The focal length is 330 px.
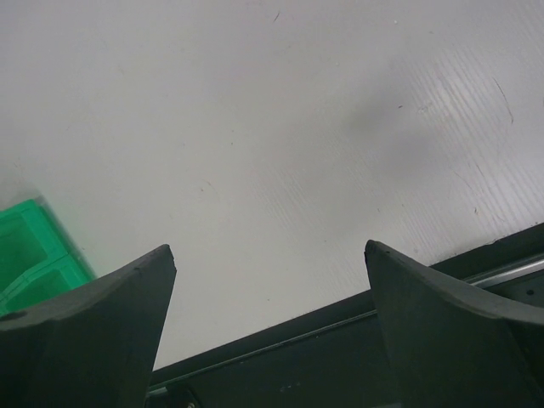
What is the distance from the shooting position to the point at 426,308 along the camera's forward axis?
0.092 metres

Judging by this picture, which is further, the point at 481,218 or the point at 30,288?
the point at 30,288

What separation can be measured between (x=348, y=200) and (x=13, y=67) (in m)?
0.597

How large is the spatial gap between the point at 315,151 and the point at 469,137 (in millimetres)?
166

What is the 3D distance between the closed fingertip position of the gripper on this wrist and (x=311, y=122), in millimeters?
282

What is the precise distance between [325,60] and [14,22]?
0.515 metres

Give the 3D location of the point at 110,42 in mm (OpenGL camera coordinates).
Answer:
(-235, 240, -473)

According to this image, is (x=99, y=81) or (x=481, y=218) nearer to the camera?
(x=481, y=218)

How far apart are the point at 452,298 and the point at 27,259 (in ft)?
2.732

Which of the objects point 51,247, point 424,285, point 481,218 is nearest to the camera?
point 424,285

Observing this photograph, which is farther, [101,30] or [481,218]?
[101,30]

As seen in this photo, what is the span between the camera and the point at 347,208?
41.3 cm

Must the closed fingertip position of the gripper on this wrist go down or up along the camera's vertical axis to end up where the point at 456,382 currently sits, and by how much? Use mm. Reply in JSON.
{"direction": "down", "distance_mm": 23}

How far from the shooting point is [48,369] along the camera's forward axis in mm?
65

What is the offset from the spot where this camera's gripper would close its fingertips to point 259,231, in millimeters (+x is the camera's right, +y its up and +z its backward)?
(-17, -15, -319)

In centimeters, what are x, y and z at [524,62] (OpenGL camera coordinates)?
(23.8, 13.8, -31.1)

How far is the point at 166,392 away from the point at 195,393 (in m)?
0.074

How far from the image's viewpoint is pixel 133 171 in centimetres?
52.1

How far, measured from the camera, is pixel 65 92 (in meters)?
0.528

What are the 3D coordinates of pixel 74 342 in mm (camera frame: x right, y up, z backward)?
(-44, -30, -73)

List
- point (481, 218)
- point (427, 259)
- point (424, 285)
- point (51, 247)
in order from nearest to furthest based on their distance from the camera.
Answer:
point (424, 285) → point (481, 218) → point (427, 259) → point (51, 247)

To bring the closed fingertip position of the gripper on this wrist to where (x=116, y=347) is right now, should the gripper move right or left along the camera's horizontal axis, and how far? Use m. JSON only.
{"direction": "left", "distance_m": 0.043}

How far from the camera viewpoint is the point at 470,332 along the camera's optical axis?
0.071 m

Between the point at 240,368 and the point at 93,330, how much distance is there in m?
0.527

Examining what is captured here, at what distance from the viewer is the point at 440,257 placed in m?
0.390

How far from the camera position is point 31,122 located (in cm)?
57.5

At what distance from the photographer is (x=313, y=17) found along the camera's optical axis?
1.206 ft
